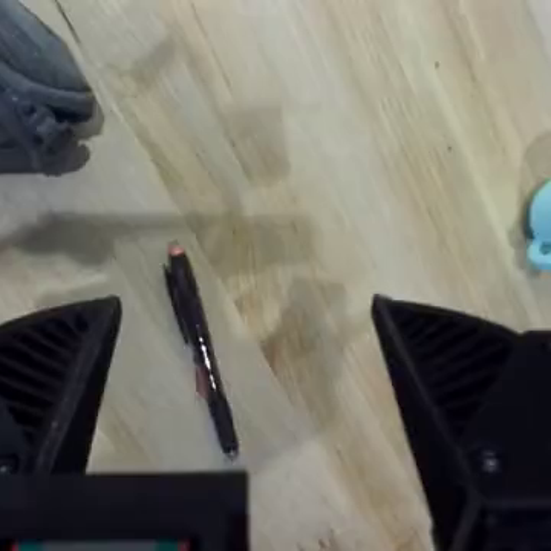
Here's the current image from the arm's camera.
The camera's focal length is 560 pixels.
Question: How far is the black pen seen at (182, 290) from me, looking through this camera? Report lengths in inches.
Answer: about 12.7 inches

